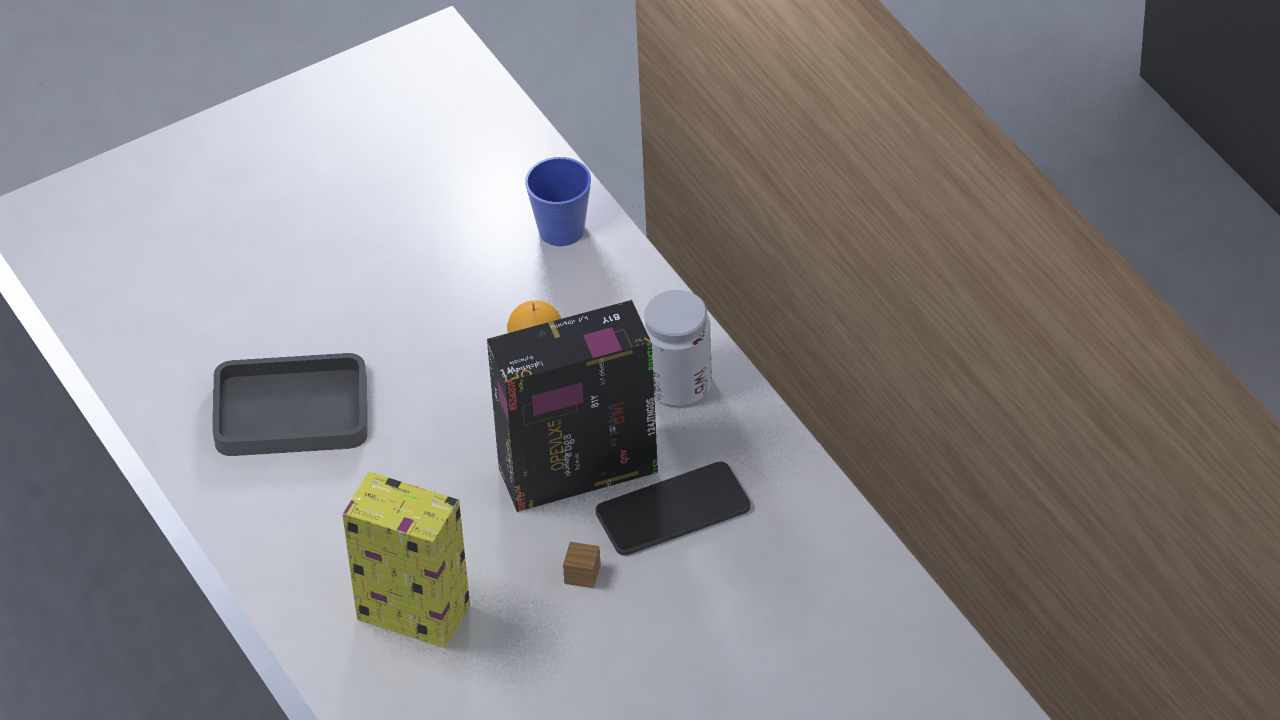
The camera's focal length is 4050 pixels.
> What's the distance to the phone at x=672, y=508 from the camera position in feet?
Looks like 13.8 ft.
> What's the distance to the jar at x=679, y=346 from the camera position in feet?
Looks like 13.9 ft.
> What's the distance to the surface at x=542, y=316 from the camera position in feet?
Looks like 14.2 ft.
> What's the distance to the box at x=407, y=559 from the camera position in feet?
Looks like 13.2 ft.
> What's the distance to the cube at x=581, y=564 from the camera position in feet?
Looks like 13.5 ft.
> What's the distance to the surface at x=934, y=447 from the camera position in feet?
Looks like 15.3 ft.
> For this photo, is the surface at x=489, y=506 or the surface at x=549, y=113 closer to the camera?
The closer one is the surface at x=489, y=506.
